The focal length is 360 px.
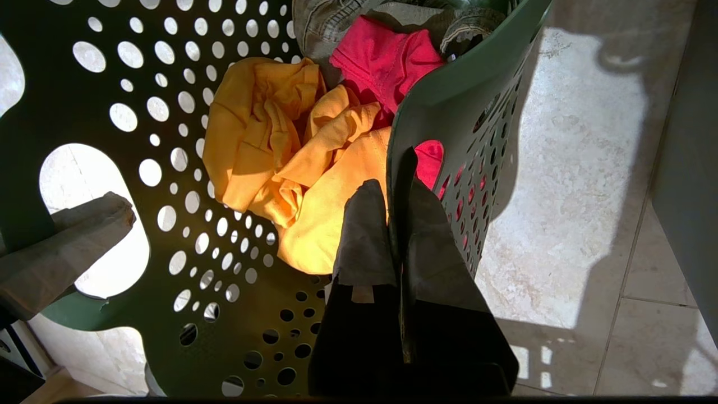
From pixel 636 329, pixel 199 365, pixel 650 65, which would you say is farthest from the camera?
pixel 636 329

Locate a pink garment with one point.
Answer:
[387, 62]

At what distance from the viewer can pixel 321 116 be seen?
1.072 feet

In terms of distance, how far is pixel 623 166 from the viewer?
1.325 ft

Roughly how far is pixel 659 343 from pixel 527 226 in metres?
0.25

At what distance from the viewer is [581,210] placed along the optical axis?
1.452 feet

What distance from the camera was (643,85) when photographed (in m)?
0.36

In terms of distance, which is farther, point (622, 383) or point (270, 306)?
point (622, 383)

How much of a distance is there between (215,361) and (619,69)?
460 millimetres

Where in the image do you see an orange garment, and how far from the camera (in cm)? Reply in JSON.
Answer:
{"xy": [291, 163], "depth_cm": 30.5}

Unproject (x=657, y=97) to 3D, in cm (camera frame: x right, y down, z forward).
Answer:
(30.6, -10.7, 36.4)

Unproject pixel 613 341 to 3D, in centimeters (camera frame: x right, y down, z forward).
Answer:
(36.6, 20.2, 50.9)

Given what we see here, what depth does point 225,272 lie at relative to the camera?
0.28m

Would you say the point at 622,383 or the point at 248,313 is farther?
the point at 622,383

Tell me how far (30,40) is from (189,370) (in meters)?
0.20

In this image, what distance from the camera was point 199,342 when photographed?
0.820 ft

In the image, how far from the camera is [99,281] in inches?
35.69

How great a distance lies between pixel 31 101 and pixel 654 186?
0.54 metres

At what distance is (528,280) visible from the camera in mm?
515
